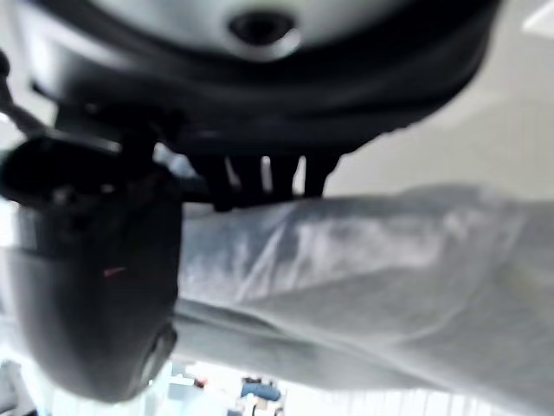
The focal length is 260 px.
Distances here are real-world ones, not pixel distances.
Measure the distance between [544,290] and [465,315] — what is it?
0.024 m

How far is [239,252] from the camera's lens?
0.298 ft

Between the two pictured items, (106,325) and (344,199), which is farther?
(344,199)

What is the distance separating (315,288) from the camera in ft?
0.298

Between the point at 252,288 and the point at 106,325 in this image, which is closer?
the point at 106,325

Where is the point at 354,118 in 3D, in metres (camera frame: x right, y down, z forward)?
(0.019, -0.025, 0.065)

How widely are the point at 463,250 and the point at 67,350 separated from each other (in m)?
0.113

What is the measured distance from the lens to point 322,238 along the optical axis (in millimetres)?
89

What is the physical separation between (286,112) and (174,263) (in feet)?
0.179

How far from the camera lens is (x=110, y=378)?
72mm

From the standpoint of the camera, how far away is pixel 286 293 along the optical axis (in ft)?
0.297

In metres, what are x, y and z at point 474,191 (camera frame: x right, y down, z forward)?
(0.063, -0.008, 0.083)

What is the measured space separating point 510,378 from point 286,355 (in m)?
0.080

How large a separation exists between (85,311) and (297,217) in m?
0.062

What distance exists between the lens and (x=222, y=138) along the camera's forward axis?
0.226 ft

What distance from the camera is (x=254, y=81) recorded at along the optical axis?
5.7 centimetres

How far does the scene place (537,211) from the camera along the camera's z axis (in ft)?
0.260

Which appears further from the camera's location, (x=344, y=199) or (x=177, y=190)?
(x=344, y=199)

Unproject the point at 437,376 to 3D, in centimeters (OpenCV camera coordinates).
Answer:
(5.7, 5.7, 9.3)

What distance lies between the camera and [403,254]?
0.086 metres
